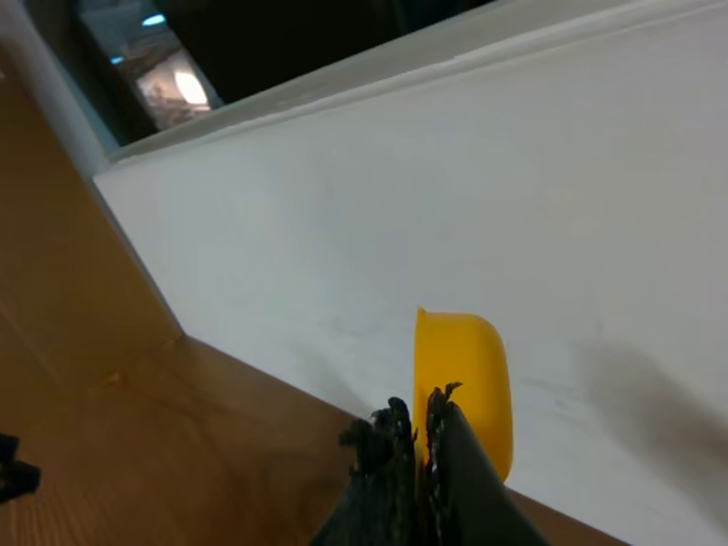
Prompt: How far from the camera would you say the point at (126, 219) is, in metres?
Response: 0.895 m.

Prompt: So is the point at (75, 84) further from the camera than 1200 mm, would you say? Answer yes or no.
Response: No.

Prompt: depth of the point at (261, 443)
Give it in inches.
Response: 24.6 in.

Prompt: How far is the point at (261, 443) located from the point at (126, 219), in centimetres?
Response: 49.9 cm.

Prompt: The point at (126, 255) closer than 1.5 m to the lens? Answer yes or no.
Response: Yes.

